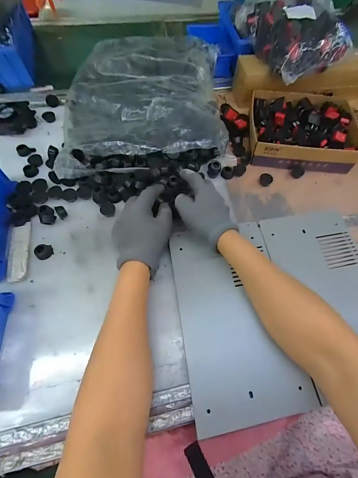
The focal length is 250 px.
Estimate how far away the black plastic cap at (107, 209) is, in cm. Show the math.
Edge pixels: (99, 209), (115, 209)
Real span ≈ 2.8 cm
Span in pixels = 115 - 99 = 16 px
Depth = focal length * real span / span in pixels = 250 * 2.8 / 16 = 43.8 cm
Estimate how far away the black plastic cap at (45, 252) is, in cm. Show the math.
Edge pixels: (33, 252), (53, 252)
Real span ≈ 3.2 cm
Span in pixels = 53 - 33 = 20 px
Depth = focal length * real span / span in pixels = 250 * 3.2 / 20 = 40.0 cm
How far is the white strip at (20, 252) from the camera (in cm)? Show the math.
Edge pixels: (21, 226), (16, 282)
Real span ≈ 8.9 cm
Span in pixels = sqrt((21 - 16)^2 + (282 - 226)^2) = 56 px
Depth = focal length * real span / span in pixels = 250 * 8.9 / 56 = 39.7 cm
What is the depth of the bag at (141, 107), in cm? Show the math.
Edge pixels: (63, 131), (227, 131)
Real span ≈ 33.3 cm
Span in pixels = 227 - 63 = 164 px
Depth = focal length * real span / span in pixels = 250 * 33.3 / 164 = 50.8 cm
